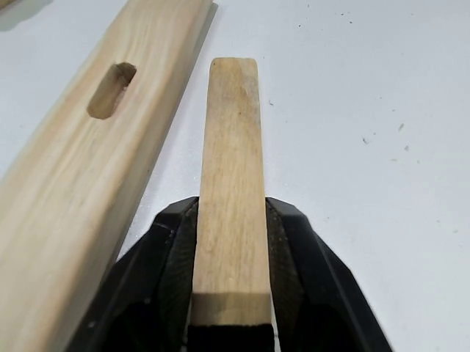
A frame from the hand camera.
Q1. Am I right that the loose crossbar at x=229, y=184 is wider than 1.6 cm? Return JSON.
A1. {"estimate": true}

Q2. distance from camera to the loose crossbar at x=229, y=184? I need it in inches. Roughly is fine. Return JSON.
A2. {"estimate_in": 4}

